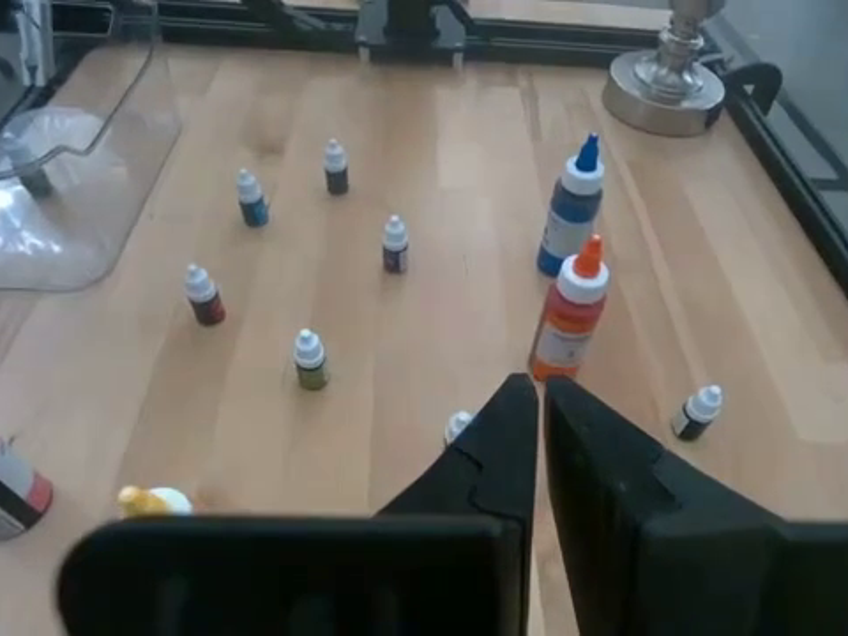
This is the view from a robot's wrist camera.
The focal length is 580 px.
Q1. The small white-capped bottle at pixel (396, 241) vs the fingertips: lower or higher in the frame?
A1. Higher.

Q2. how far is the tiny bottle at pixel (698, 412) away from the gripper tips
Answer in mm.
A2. 275 millimeters.

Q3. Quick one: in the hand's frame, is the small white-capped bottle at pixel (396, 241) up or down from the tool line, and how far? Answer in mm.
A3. Down: 42 millimeters.

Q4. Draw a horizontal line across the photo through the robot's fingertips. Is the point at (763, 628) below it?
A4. Yes.

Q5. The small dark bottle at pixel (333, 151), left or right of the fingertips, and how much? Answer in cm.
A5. Left: 13.0 centimeters.

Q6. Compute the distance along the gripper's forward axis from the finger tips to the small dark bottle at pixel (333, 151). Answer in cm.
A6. 39.6 centimeters.

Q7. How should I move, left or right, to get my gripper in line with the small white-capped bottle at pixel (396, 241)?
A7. Left.

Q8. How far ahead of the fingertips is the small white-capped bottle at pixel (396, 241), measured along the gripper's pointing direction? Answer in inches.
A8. 12.6 inches.

